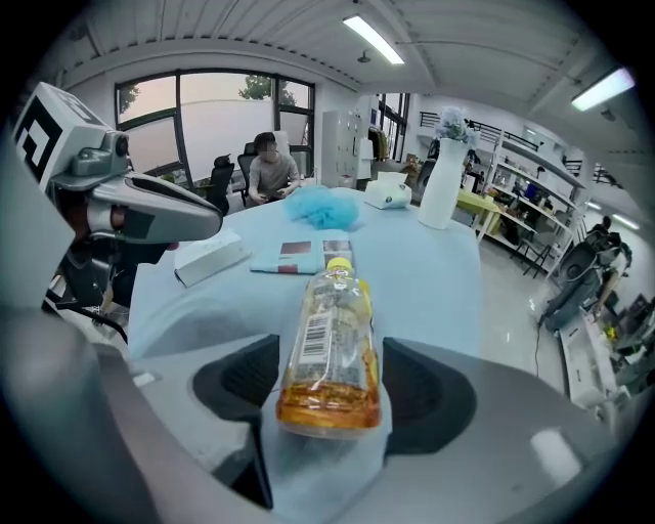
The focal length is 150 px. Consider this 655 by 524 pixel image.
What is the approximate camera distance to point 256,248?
0.273 m

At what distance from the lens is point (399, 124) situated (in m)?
4.925

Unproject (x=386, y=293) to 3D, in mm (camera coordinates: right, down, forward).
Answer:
(79, 43, 200)

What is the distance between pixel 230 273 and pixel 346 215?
25.2cm

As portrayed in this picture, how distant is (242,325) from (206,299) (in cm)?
7.5

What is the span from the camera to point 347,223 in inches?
13.02

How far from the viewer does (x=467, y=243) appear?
0.332 metres

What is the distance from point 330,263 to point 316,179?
3.713 meters

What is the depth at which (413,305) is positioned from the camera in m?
0.184

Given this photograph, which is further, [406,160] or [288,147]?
[406,160]

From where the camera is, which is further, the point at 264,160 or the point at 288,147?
the point at 288,147

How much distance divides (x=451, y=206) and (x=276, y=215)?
484mm

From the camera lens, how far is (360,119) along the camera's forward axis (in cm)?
280.7

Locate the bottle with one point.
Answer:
(328, 338)

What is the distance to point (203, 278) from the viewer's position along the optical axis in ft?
0.653

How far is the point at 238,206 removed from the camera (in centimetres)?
238.5

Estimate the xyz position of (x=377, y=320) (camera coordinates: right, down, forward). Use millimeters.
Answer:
(56, 68, 167)

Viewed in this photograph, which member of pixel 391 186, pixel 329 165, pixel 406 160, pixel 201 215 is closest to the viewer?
pixel 201 215
